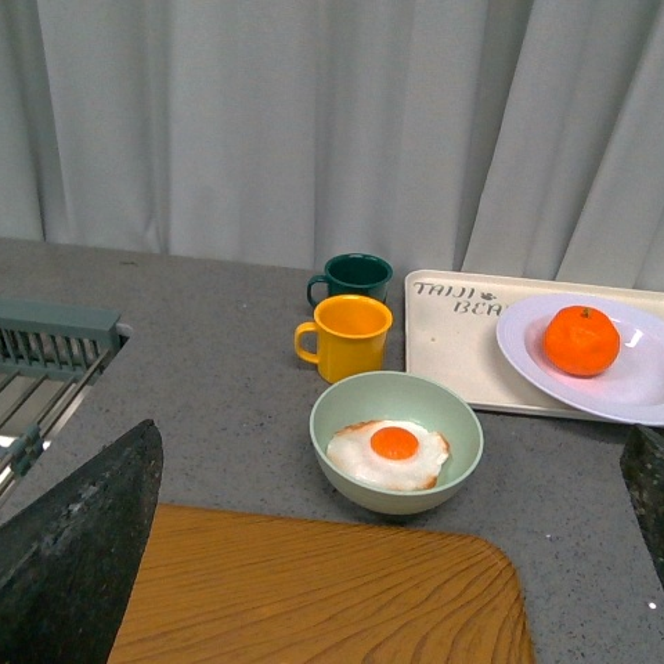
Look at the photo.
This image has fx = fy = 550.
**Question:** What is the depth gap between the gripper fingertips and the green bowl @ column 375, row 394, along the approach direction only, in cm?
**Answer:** approx. 31.6 centimetres

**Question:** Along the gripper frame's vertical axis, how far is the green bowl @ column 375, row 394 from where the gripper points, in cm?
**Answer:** 21.6 centimetres down

